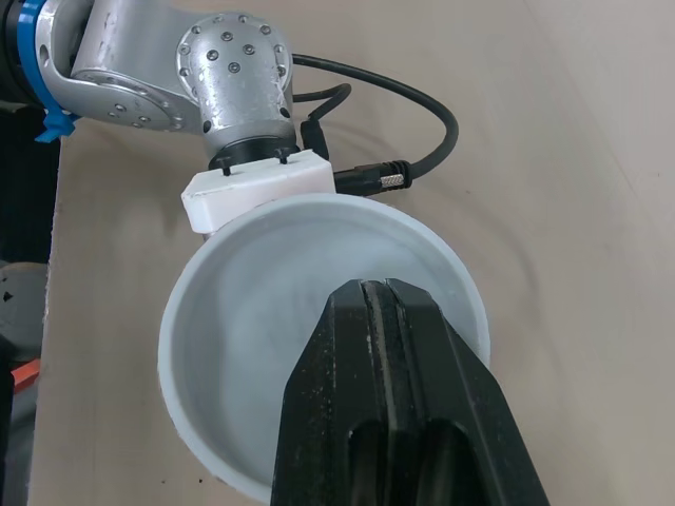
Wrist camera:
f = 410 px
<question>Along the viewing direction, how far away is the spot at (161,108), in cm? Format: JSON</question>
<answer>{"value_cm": 20.3}</answer>
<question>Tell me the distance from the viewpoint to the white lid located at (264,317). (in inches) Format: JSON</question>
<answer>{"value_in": 4.2}</answer>
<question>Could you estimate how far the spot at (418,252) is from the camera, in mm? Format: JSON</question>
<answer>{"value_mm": 102}</answer>
